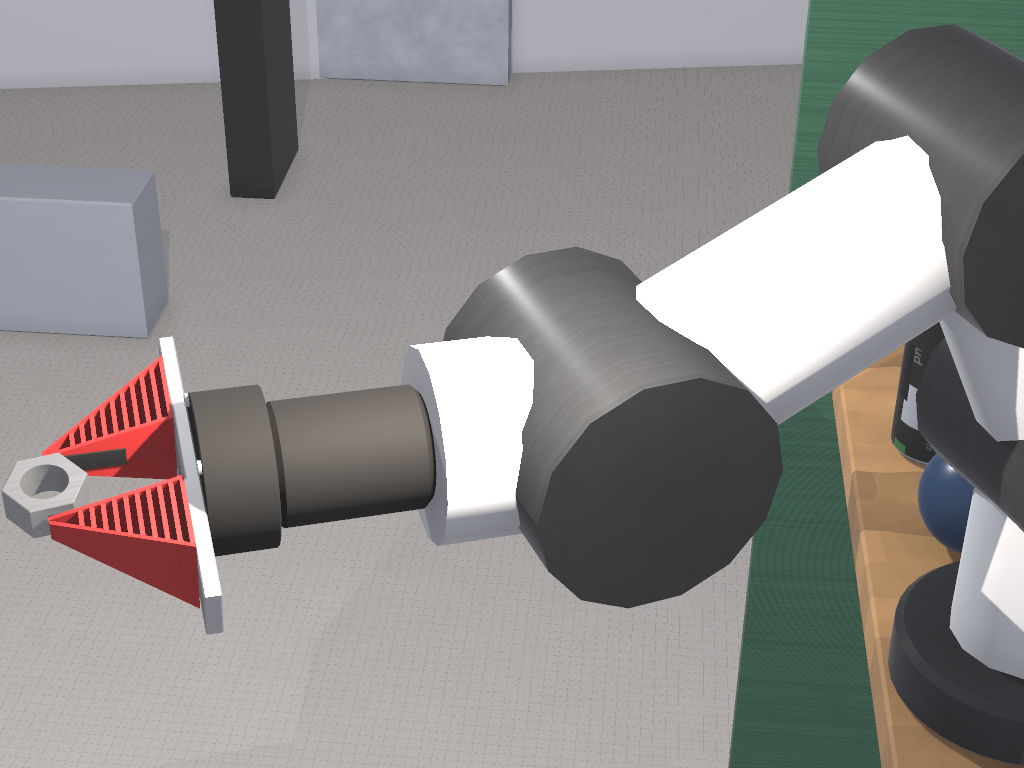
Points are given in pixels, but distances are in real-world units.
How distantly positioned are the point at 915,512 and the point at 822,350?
390 mm

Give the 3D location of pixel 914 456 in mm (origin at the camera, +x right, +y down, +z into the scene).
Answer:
(246, 44, 1031)

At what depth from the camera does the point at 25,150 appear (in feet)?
11.479

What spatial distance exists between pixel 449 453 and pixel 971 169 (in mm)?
224

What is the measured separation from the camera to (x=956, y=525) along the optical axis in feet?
3.039

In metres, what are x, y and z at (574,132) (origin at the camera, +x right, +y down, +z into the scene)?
(0.133, -0.536, 3.604)

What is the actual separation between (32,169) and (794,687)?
1.676 metres

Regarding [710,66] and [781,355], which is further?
[710,66]

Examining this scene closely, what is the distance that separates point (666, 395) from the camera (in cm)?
58.1

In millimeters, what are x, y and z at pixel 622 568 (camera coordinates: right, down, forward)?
(40, 67, 615)

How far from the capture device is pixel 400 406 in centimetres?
61.0

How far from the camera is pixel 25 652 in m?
2.173

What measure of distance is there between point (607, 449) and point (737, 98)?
3291 millimetres

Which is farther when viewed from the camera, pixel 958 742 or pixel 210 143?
pixel 210 143

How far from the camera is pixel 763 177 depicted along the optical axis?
342.0 cm

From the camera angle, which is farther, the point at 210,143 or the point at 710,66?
the point at 710,66

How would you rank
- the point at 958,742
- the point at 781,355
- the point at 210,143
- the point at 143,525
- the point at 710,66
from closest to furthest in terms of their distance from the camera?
1. the point at 143,525
2. the point at 781,355
3. the point at 958,742
4. the point at 210,143
5. the point at 710,66

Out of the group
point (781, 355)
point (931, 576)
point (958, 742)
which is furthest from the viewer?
point (931, 576)

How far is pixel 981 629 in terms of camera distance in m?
0.822

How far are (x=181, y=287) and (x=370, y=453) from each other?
2.471 m

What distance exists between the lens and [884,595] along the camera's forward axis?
3.044 feet

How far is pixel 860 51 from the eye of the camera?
137.9 centimetres

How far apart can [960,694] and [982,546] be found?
0.073 meters
